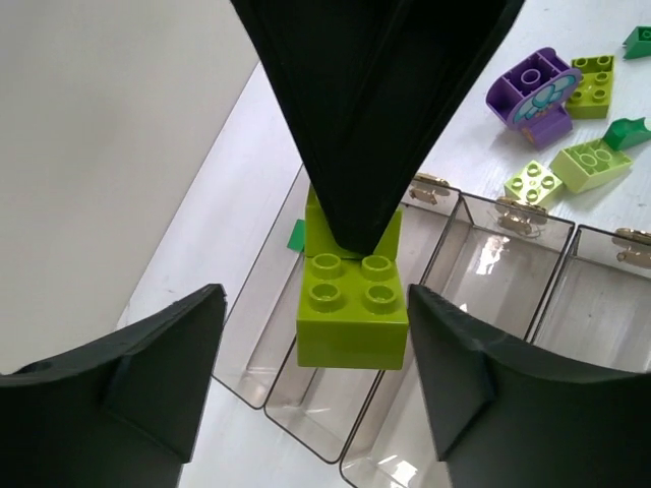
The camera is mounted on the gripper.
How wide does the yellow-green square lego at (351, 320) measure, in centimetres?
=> approximately 3.0 cm
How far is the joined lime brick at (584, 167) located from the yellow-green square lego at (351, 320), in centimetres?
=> approximately 28.2 cm
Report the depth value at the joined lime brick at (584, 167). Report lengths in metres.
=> approximately 0.301 m
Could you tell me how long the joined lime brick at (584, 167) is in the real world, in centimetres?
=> approximately 5.4 cm
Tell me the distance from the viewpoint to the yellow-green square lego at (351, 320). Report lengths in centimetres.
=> approximately 10.8 cm
